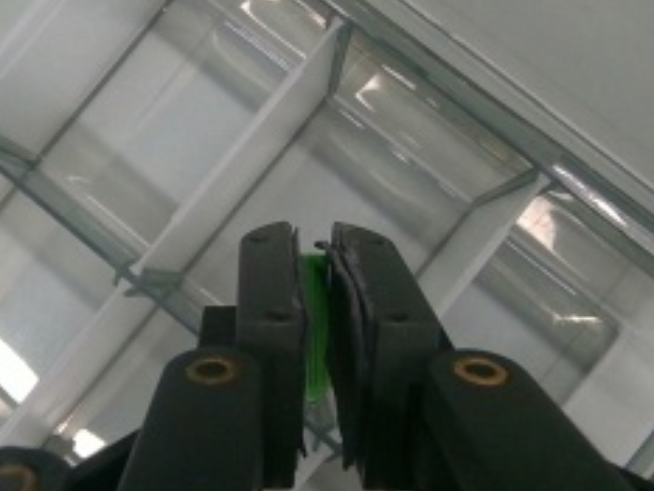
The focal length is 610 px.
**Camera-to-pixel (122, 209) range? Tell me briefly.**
Depth: 15.1 cm.

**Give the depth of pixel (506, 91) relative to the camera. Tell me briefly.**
Estimated at 16.1 cm.

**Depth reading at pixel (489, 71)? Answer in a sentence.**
I'd say 16.1 cm.

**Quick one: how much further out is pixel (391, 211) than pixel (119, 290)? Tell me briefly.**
4.7 cm farther.

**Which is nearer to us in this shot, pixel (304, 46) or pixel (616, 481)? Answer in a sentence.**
The closer one is pixel (616, 481).

